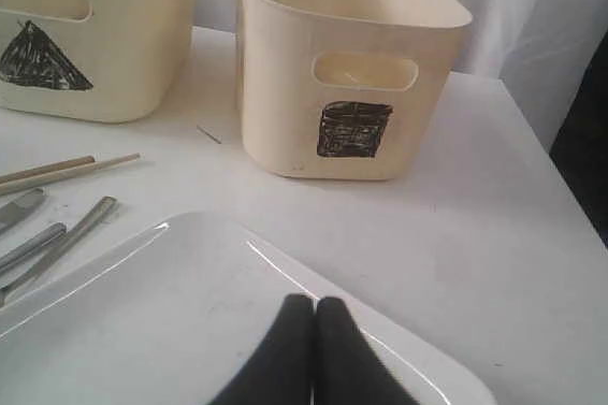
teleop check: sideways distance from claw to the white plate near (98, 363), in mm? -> 108 millimetres left
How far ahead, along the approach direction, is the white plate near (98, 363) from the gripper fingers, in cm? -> 12.2 centimetres
